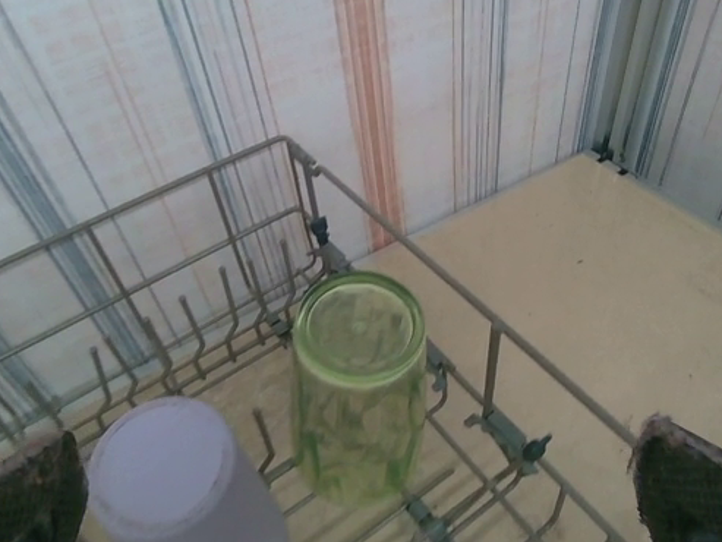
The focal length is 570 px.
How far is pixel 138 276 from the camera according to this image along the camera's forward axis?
0.463m

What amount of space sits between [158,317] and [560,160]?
46.4 cm

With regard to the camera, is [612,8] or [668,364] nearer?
[668,364]

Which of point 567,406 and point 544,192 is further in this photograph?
point 544,192

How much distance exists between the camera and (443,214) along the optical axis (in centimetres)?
60.7

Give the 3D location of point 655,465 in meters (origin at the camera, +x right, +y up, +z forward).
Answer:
(0.045, -0.030, 0.089)

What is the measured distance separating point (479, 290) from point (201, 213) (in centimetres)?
24.8

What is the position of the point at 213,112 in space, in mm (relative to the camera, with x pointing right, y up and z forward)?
(-109, 117, 414)

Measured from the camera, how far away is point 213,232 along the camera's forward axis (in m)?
0.474

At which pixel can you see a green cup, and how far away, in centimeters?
(358,400), 25.7 centimeters

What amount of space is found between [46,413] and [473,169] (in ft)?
1.503

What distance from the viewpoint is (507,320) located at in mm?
483

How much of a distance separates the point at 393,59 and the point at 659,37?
28.4 cm

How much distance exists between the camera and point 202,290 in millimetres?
495

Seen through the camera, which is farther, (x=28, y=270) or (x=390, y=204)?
(x=390, y=204)

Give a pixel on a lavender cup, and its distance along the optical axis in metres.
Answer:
[185,504], 0.223 metres

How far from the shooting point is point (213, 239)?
47.7 cm

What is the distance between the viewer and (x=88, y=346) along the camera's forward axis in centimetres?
47.3

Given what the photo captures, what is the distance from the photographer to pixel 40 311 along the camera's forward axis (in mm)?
434
